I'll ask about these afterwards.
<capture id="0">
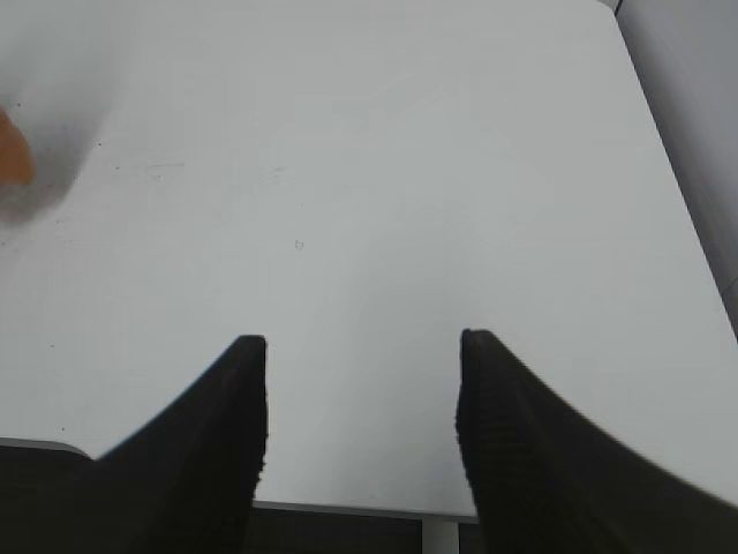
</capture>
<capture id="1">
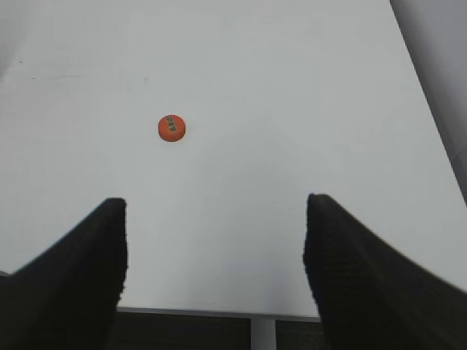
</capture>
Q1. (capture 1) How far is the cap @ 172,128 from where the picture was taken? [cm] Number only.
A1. 41.9

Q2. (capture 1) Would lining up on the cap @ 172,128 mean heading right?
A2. no

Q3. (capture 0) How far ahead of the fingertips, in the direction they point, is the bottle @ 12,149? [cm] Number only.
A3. 30.2

